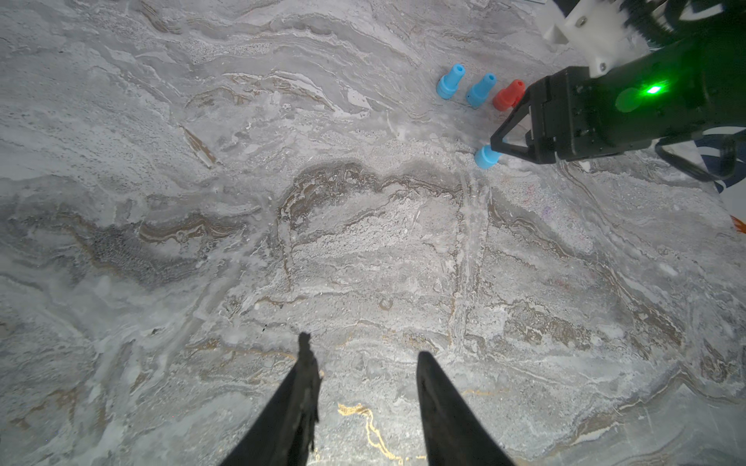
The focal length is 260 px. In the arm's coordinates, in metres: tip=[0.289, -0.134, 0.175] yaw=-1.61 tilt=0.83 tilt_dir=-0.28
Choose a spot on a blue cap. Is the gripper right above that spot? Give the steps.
Blue cap: at (447, 88)
Spot straight below the gripper: (323, 335)
Offset right in the image ≈ 0.148 m
Offset up in the image ≈ 0.288 m
Image right, in the arm's axes = (cos(yaw), sin(yaw)) = (cos(-1.61), sin(-1.61)) = (-0.039, -0.999)
Image up, in the arm's axes = (-sin(yaw), cos(yaw)) = (0.999, -0.039)
Move = offset right × image right + offset up × image up = 0.148 × (-0.039, -0.999) + 0.288 × (0.999, -0.039) = (0.282, -0.159) m
Target = tip + move = (0.289, -0.134) + (0.282, -0.159) = (0.571, -0.293) m
Distance to move = √(0.282² + (-0.159)²) = 0.324 m
Lined up (within 0.02 m)? 0.324 ≥ 0.02, so no
